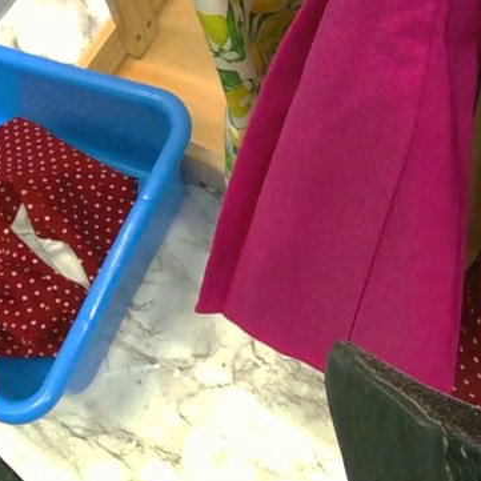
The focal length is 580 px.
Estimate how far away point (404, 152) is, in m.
0.200
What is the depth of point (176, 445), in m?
0.538
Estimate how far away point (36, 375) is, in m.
0.551
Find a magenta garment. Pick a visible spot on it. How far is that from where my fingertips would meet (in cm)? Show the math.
Where the fingertips would meet: pixel (156, 354), depth ~ 14.9 cm
Magenta garment: pixel (336, 263), depth ~ 25.4 cm
Forward = object depth - fingertip depth = 25.4 - 14.9 = 10.5 cm
Right of the fingertips ~ 7.6 cm
Down from the fingertips ~ -2.7 cm
Straight-line distance = sqrt(forward**2 + right**2 + down**2) = sqrt(10.5**2 + 7.6**2 + (-2.7)**2) = 13.2 cm
